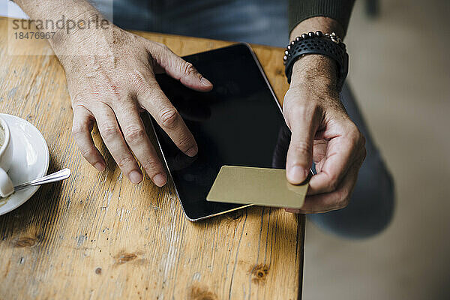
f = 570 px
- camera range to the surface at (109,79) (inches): 24.2
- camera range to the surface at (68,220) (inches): 21.8
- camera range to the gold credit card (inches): 20.5
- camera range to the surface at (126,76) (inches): 24.1
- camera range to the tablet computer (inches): 24.4
